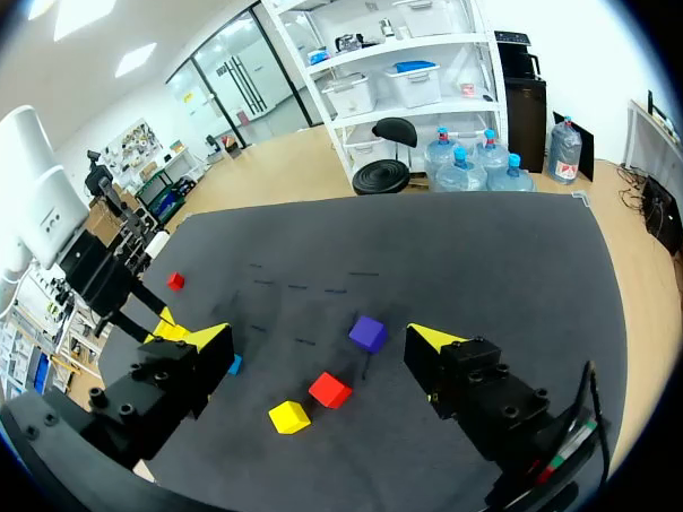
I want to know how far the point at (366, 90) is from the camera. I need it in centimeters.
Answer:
117.2
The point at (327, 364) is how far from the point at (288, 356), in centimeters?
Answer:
5.8
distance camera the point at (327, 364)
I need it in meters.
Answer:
0.276
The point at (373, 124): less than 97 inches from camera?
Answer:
yes
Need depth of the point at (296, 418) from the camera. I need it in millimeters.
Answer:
210
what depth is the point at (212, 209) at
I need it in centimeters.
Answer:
266.5
